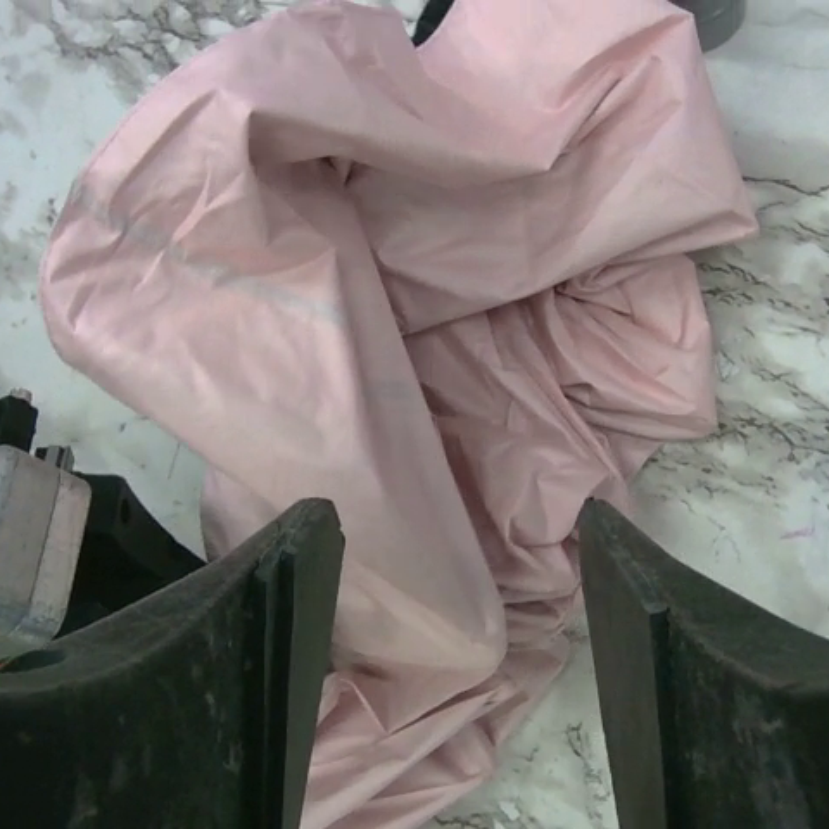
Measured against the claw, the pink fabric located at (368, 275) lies left.
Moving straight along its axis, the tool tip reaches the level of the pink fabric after 8 cm.
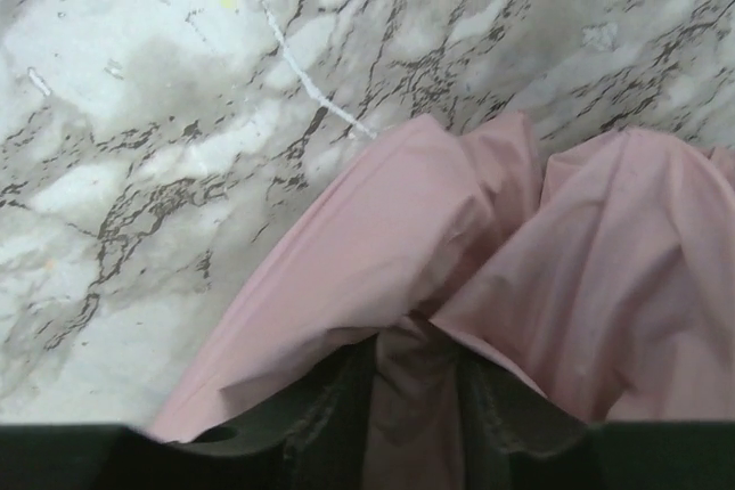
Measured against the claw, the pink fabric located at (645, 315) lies right.
